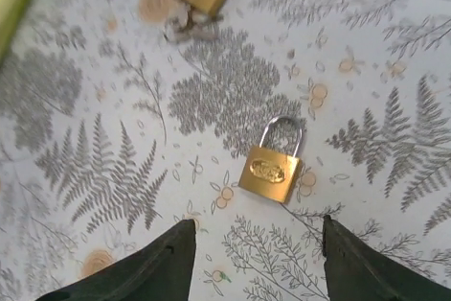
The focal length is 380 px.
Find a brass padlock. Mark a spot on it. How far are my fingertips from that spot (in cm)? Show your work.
Where the fingertips would meet: at (258, 228), depth ≈ 14.9 cm
Brass padlock: at (271, 171), depth ≈ 24.7 cm
Forward = object depth − fingertip depth = 24.7 − 14.9 = 9.8 cm
Right of the fingertips ≈ 0.8 cm
Down from the fingertips ≈ -2.5 cm
Straight-line distance = √(forward² + right² + down²) = √(9.8² + 0.8² + (-2.5)²) = 10.1 cm
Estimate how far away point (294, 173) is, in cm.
24.3
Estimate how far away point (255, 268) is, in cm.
25.5
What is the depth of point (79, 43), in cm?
36.0
